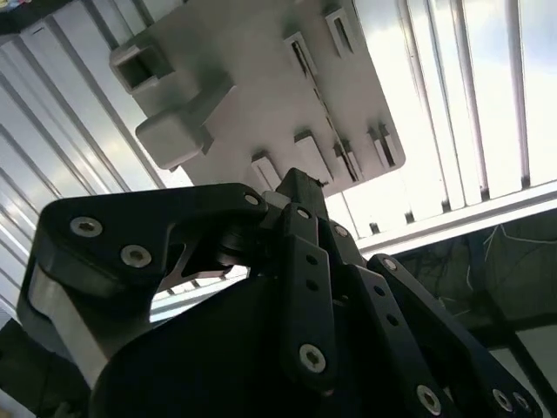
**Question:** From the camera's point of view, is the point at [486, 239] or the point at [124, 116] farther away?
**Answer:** The point at [486, 239].

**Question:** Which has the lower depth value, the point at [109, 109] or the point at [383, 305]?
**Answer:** The point at [383, 305].

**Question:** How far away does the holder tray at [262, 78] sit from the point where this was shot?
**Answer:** 304 millimeters.

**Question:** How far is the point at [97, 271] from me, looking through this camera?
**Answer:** 69 millimeters.

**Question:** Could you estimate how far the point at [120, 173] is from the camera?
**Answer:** 369 millimeters.

